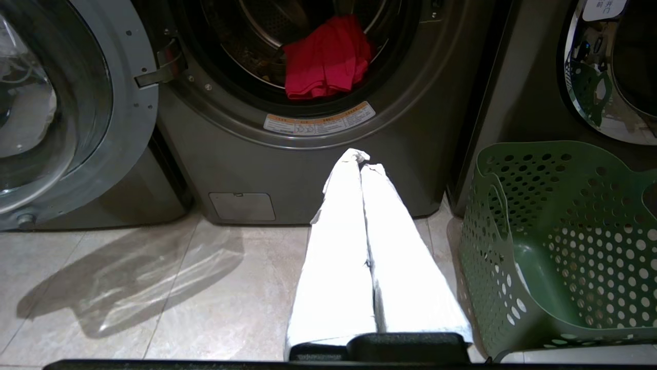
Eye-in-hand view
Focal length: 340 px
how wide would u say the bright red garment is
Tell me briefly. Maybe 20.6 cm.
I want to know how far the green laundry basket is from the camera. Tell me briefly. 76.6 cm or so.
